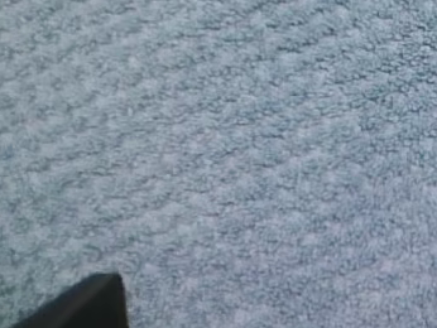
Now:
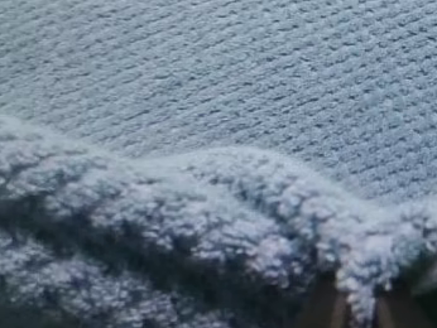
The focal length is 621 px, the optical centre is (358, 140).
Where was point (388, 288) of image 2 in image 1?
on the gripper
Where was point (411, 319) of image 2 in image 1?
on the gripper
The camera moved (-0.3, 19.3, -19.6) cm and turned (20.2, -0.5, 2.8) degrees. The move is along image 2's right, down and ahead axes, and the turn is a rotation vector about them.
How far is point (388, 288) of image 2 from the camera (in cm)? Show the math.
Same point in image 1: it moves with the camera, so can't triangulate
Depth by eye ≈ 10.8 cm
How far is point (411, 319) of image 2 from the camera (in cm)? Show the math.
Same point in image 1: it moves with the camera, so can't triangulate
Depth by eye ≈ 9.7 cm
